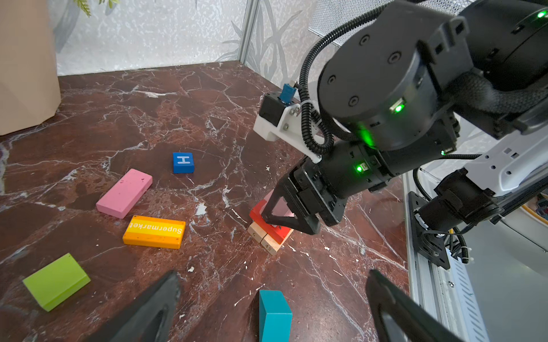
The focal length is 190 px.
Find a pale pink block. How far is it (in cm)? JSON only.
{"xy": [124, 194], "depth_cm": 23.9}
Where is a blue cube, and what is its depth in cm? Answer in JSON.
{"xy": [274, 311], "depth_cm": 20.0}
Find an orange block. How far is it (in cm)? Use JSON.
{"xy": [149, 232], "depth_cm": 22.1}
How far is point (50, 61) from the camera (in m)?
0.258
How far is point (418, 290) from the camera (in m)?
0.320
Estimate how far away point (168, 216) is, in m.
0.255
